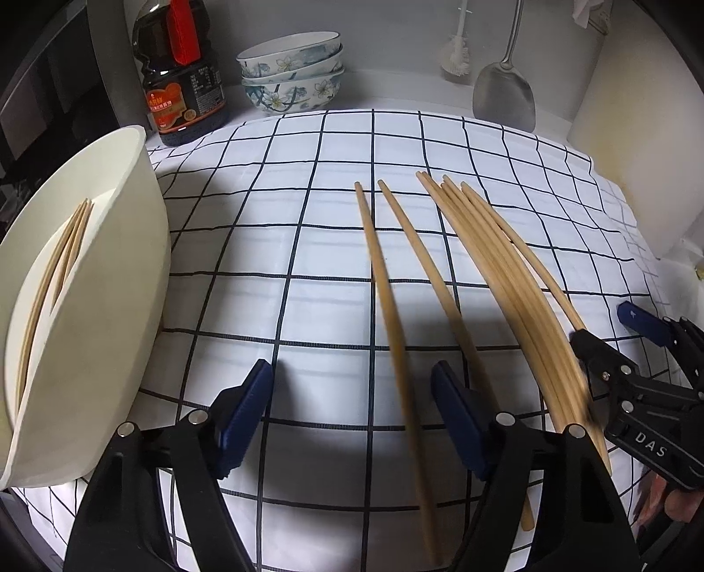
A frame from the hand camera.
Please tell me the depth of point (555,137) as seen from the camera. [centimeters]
Its depth is about 30.5 centimeters.
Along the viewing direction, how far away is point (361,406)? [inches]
About 4.5 inches.
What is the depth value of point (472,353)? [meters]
Estimated at 0.127 meters.
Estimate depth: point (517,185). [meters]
It's roughly 0.204 meters from the lens.
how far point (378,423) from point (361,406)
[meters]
0.011 meters or so.
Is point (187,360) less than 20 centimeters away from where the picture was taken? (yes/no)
yes
